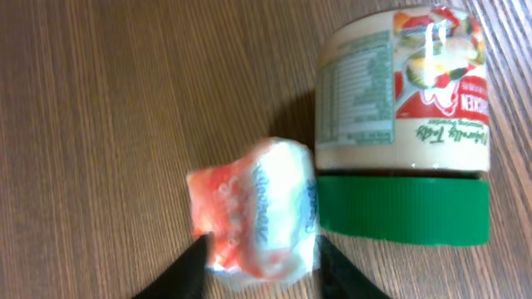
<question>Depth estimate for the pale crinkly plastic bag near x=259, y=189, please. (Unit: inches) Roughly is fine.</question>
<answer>4 inches</answer>
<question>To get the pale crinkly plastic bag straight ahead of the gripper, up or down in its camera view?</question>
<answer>Up</answer>
